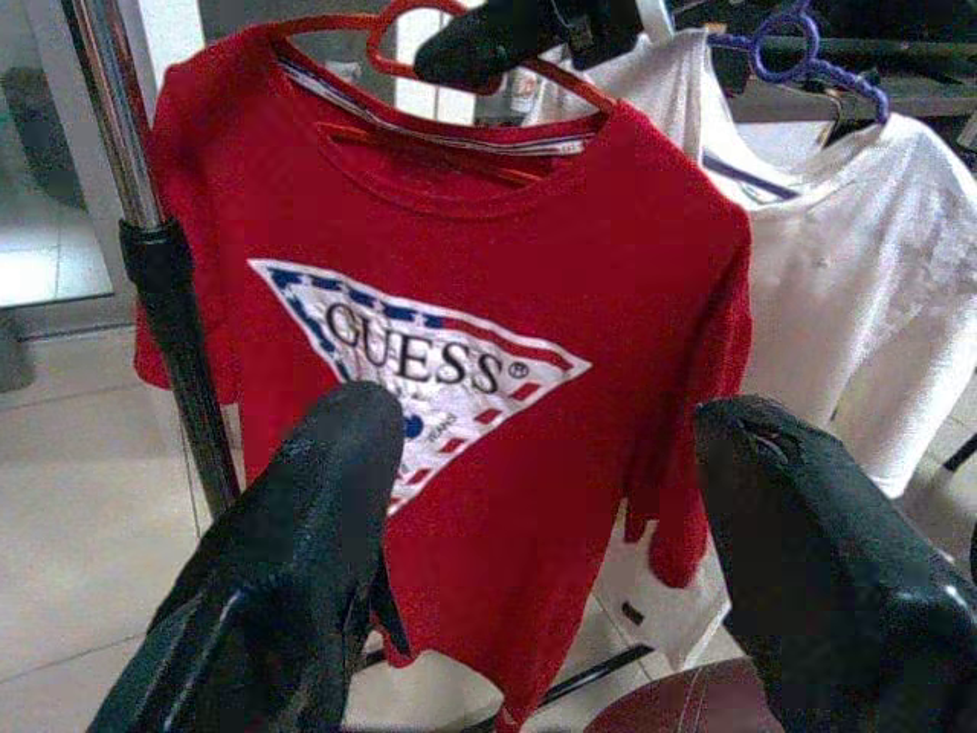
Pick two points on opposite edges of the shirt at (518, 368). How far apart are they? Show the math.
Actual size ≈ 44.2 cm
Edge pixels: (213, 46), (698, 558)
Size in the image = √((698 - 213)² + (558 - 46)²) = 705 px
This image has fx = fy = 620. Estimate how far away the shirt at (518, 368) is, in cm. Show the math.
Depth = focal length × actual size / size in the image = 620 × 44.2 / 705 = 38.9 cm
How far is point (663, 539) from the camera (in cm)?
44.7
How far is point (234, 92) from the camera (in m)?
0.355
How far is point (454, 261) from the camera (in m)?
0.378
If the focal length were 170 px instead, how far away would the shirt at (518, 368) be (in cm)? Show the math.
Depth = focal length × actual size / size in the image = 170 × 44.2 / 705 = 10.7 cm
